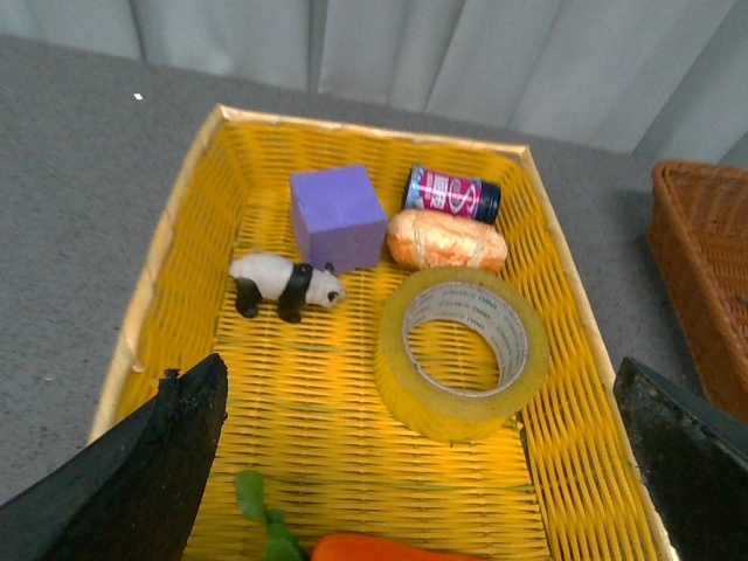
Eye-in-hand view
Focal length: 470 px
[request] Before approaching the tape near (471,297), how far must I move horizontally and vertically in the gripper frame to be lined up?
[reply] Right 60 mm, down 105 mm.
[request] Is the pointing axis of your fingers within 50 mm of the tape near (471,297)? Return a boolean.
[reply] False
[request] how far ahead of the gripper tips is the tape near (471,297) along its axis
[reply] Roughly 205 mm.
